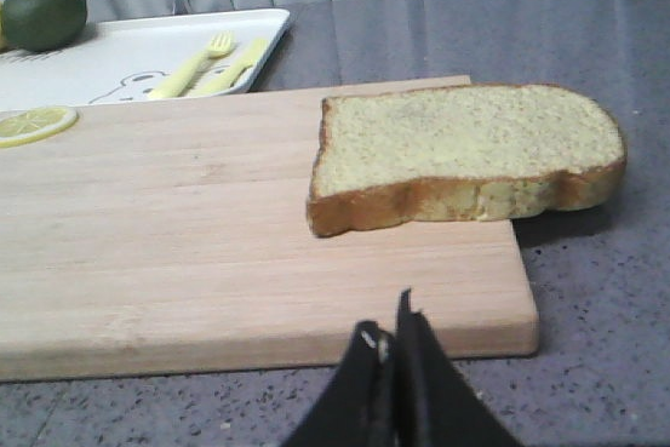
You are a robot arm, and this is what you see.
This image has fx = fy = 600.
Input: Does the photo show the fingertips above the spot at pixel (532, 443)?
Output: yes
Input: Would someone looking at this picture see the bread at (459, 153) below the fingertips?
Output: no
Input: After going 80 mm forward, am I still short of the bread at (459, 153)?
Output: yes
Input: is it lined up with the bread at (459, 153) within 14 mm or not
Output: no
